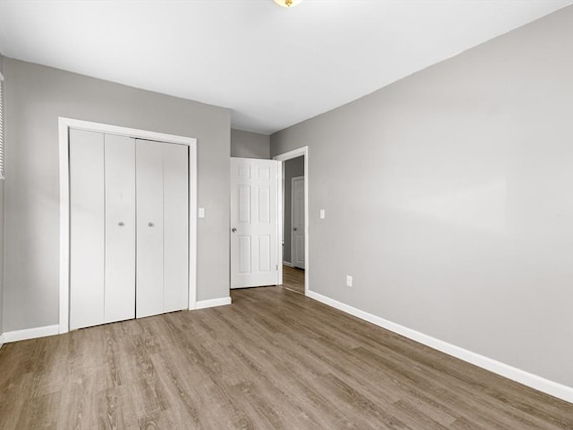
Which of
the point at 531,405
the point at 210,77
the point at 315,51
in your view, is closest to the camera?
the point at 531,405

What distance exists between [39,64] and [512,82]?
401 centimetres

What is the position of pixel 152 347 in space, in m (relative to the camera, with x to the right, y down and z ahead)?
(-1.18, 1.16, 2.46)

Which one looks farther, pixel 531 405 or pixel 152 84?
pixel 152 84

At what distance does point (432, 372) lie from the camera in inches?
87.0

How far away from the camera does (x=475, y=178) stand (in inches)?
93.1

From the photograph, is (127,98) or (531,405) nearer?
(531,405)

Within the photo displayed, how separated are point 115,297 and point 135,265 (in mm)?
375

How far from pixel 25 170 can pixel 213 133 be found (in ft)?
6.28

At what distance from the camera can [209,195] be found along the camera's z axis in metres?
3.56

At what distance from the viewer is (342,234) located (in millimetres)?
3582

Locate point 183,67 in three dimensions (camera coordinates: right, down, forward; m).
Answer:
(-0.97, -1.38, 2.66)

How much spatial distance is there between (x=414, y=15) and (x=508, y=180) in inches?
53.7

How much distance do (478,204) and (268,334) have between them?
2163 millimetres

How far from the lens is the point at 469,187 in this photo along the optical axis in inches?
94.6

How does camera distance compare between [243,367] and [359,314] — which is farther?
[359,314]

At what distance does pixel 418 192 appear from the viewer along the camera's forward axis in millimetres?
2777

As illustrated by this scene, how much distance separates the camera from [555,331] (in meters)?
1.98

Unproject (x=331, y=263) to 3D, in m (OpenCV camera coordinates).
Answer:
(0.58, 0.63, 3.73)

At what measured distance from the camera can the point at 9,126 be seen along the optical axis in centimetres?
246

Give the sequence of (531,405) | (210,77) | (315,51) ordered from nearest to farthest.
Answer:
(531,405) → (315,51) → (210,77)

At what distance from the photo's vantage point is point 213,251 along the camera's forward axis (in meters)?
3.59

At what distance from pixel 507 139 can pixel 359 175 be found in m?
1.43
